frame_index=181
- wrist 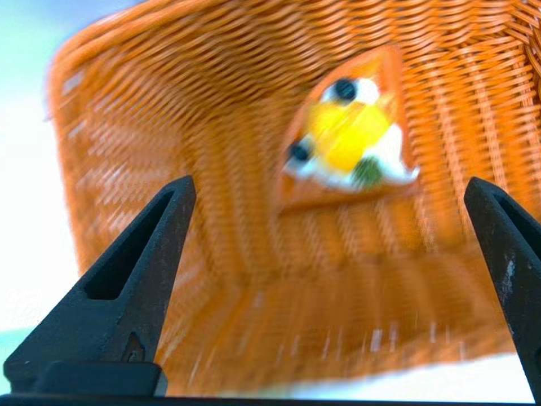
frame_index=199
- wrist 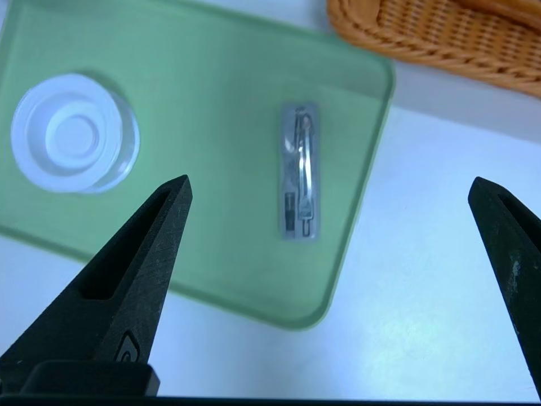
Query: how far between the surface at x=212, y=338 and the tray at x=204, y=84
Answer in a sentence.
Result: As the crow flies, the surface at x=212, y=338 to the tray at x=204, y=84 is 9.5 inches.
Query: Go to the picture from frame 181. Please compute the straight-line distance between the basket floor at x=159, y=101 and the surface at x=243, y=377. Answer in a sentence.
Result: The Euclidean distance from the basket floor at x=159, y=101 to the surface at x=243, y=377 measures 7.0 inches.
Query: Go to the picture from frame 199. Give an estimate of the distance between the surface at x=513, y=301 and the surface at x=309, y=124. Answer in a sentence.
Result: The surface at x=513, y=301 and the surface at x=309, y=124 sit about 10.2 inches from each other.
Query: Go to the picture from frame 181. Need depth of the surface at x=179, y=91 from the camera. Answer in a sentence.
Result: Judging by eye, the surface at x=179, y=91 is 9.8 inches from the camera.
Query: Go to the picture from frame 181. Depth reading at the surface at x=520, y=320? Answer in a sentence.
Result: The distance from the camera to the surface at x=520, y=320 is 3.3 inches.
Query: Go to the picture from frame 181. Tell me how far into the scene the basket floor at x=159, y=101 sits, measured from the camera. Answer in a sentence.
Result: The depth of the basket floor at x=159, y=101 is 9.7 inches.
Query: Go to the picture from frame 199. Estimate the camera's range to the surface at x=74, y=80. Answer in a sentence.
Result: The range from the camera to the surface at x=74, y=80 is 13.2 inches.
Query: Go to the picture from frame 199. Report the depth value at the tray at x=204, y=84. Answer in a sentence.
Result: The camera's distance to the tray at x=204, y=84 comes out to 14.0 inches.
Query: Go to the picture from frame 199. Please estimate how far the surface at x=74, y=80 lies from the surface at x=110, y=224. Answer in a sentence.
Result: The direct distance between the surface at x=74, y=80 and the surface at x=110, y=224 works out to 5.3 inches.
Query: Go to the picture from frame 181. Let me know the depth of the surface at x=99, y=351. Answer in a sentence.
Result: The range from the camera to the surface at x=99, y=351 is 2.6 inches.
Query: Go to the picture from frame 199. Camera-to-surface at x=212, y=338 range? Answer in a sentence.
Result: The depth at the surface at x=212, y=338 is 13.8 inches.
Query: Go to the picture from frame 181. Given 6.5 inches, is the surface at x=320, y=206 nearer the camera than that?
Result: no
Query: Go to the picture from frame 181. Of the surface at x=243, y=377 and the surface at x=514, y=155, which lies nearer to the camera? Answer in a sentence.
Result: Between the surface at x=514, y=155 and the surface at x=243, y=377, the nearer to the camera turns out to be the surface at x=243, y=377.
